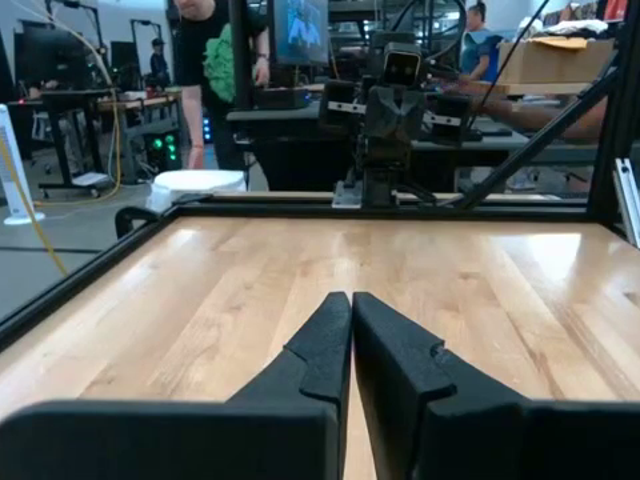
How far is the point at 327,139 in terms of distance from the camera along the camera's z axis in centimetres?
120.0

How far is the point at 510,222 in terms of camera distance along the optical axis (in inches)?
28.68

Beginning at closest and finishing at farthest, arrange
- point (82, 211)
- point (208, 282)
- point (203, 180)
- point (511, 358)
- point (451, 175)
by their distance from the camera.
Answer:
point (511, 358)
point (208, 282)
point (451, 175)
point (203, 180)
point (82, 211)

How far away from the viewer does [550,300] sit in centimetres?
47.9

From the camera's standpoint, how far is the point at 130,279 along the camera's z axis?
552 mm

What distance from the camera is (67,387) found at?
359mm

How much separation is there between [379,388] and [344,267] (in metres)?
0.489

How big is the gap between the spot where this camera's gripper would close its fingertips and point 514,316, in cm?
39.6

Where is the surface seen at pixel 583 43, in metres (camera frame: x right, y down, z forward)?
(1.328, -0.993, 2.194)

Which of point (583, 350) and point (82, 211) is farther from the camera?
point (82, 211)

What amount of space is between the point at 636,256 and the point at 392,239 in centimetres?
32.8

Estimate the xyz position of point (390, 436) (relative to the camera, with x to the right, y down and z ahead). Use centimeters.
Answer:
(1.3, 3.7, 8.1)

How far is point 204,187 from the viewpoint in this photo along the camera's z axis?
6.937ft

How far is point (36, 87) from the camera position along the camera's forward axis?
424.2 centimetres

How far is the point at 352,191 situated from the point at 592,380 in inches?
21.95

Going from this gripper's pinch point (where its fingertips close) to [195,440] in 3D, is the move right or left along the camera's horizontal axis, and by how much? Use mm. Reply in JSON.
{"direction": "left", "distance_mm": 19}

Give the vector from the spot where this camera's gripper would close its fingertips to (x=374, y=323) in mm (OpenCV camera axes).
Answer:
(3, -3, -21)

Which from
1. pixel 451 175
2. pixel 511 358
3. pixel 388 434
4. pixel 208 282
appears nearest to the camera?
pixel 388 434

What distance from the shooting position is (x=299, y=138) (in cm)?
119.2

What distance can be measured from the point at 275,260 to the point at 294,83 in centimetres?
82.0

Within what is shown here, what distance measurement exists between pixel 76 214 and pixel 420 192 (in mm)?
3881

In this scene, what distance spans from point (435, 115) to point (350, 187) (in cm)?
31.7

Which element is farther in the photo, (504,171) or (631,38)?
(504,171)

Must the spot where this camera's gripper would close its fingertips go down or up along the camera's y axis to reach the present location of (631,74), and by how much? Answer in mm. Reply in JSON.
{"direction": "up", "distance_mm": 262}

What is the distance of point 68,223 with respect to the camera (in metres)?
3.616

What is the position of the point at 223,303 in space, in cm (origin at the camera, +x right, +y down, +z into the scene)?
(-11.1, 7.2, 49.1)

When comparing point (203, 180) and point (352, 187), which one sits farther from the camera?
point (203, 180)
